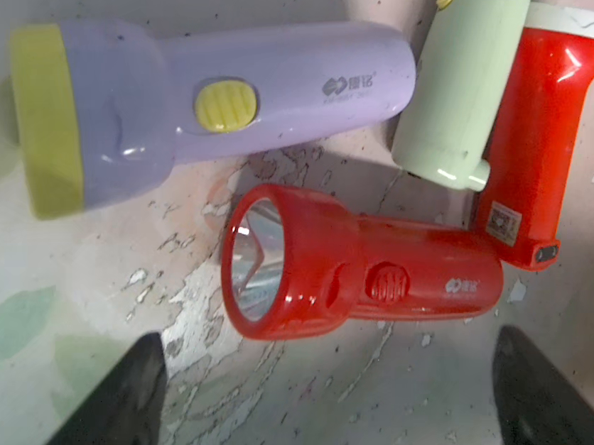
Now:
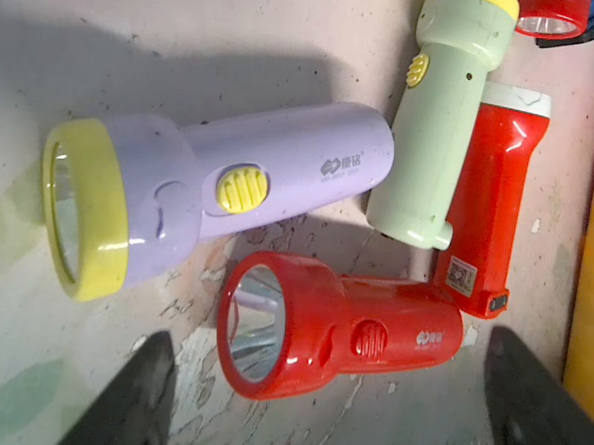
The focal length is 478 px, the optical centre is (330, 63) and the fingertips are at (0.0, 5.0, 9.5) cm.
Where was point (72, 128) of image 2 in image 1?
[24, 32]
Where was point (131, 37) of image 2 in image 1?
out of view
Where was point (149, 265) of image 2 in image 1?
[114, 184]
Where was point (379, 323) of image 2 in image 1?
[401, 267]
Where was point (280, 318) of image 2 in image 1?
[281, 254]
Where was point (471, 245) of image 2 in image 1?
[514, 188]
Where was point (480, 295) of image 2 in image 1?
[525, 244]
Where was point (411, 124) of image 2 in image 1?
[440, 49]
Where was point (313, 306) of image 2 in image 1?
[318, 243]
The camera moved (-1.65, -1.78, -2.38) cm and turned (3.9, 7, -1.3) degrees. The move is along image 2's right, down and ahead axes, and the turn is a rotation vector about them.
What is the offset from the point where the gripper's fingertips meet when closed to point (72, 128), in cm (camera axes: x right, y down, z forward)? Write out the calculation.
Match in image 1: (24, 32)
Lens distortion: small
Without the rotation = (24, 32) rotated by (-3.9, -7, 1.3) degrees = (-64, 55)
Parallax in x = -64 - 72 = -136 px
Pixels from centre = -64 - 330 = -394 px
Depth = (focal length * move right - pixels from centre * move ahead) / parallax = (478 * (-1.65) - (-394) * (-2.38)) / (-136) = (-788.7 - 937.72) / (-136) = -1726.42 / (-136) = 12.7 cm
Right of the camera = (x - centre x) * depth / focal length = (72 - 330) * 12.7 / 478 = -6.9 cm
Down from the camera = (y - centre y) * depth / focal length = (128 - 63) * 12.7 / 478 = 1.7 cm
Offset = (right, down, depth) - fingertips = (-6.9, 1.7, 12.7) - (0.0, 5.0, 9.5) = (-6.9, -3.3, 3.2) cm
Would the fingertips close on that exact spot? no
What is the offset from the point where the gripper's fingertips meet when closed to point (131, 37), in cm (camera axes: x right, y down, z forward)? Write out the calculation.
Match in image 1: out of view, so can't triangulate
Estimated depth: about 16.2 cm
Right of the camera = (x - centre x) * depth / focal length = (131 - 330) * 16.2 / 478 = -6.7 cm
Down from the camera = (y - centre y) * depth / focal length = (37 - 63) * 16.2 / 478 = -0.9 cm
Offset = (right, down, depth) - fingertips = (-6.7, -0.9, 16.2) - (0.0, 5.0, 9.5) = (-6.7, -5.9, 6.7) cm
Would the fingertips close on that exact spot? no
